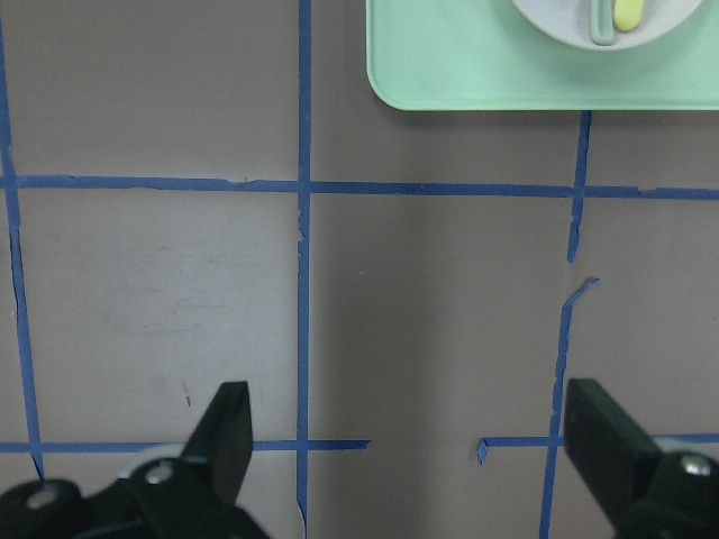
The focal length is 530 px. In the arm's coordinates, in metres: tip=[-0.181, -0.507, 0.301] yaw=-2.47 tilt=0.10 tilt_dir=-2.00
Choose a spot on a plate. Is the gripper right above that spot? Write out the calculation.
Plate: pixel (563, 19)
Spot straight below the gripper: (359, 256)
Gap right in the image ~ 0.167 m
Gap up in the image ~ 0.191 m
Image right, in the arm's axes = (cos(yaw), sin(yaw)) = (cos(-2.47), sin(-2.47)) = (-0.783, -0.622)
Image up, in the arm's axes = (-sin(yaw), cos(yaw)) = (0.622, -0.783)
Move = gap right * image right + gap up * image up = 0.167 * (-0.783, -0.622) + 0.191 * (0.622, -0.783) = (-0.012, -0.253) m
Target = tip + move = (-0.181, -0.507) + (-0.012, -0.253) = (-0.193, -0.760) m
Length of the move = sqrt((-0.012)**2 + (-0.253)**2) = 0.253 m
Lined up (within 0.02 m)? 0.253 >= 0.02, so no
